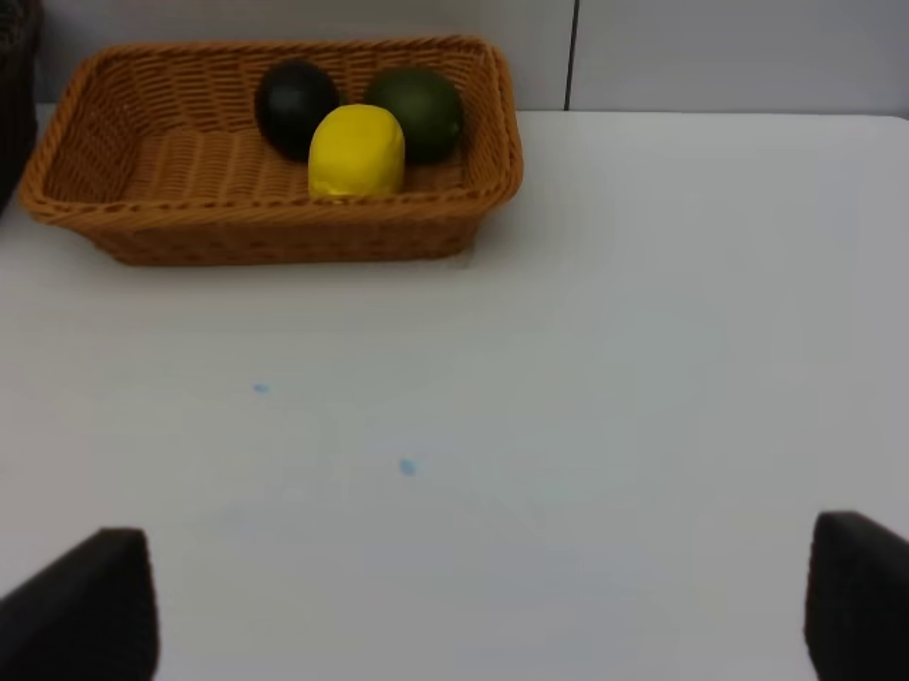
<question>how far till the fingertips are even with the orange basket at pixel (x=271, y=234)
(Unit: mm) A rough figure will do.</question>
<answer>393 mm</answer>
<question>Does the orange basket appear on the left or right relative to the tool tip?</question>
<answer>left</answer>
